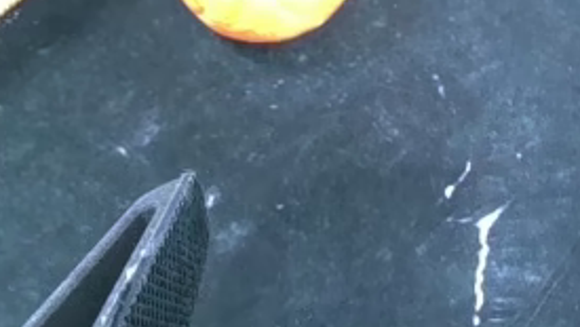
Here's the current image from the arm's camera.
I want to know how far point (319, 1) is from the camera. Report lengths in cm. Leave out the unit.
24.6
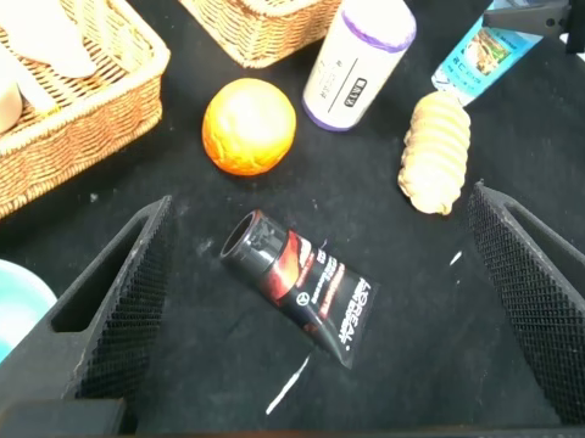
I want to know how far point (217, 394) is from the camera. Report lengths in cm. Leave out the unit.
26.2
